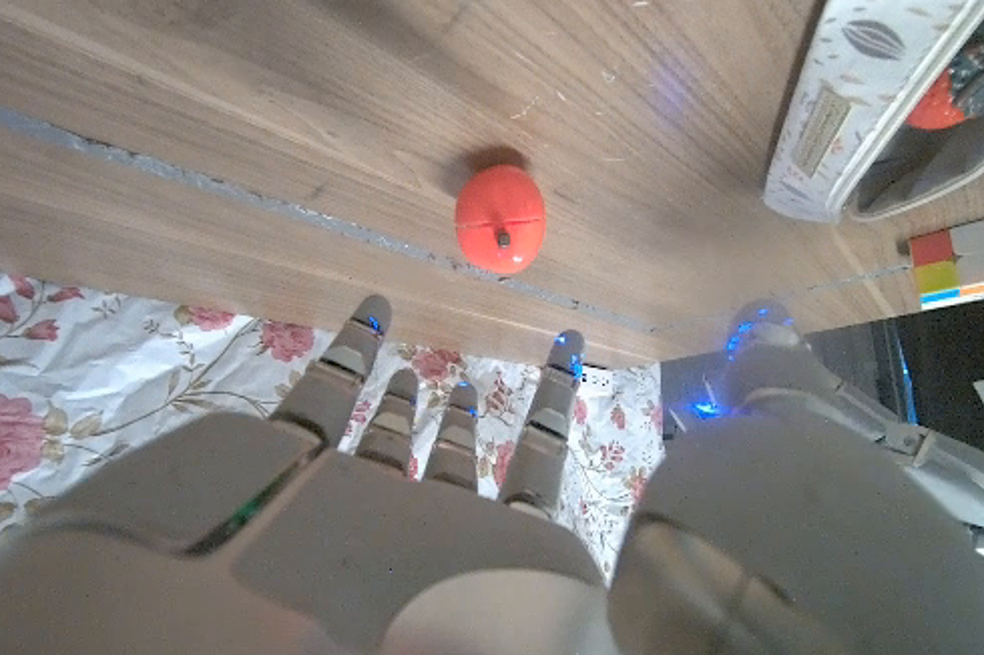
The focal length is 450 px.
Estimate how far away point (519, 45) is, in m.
0.197
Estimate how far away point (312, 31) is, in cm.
18.8
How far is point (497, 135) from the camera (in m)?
0.251
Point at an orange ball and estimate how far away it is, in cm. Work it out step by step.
Position in the image: (501, 199)
Opposite edges: (456, 219), (543, 219)
Size in pixels = 543 - 456 = 87 px
Physical size ≈ 5.1 cm
Distance = focal length · physical size / size in pixels = 450 · 5.1 / 87 = 26.4 cm
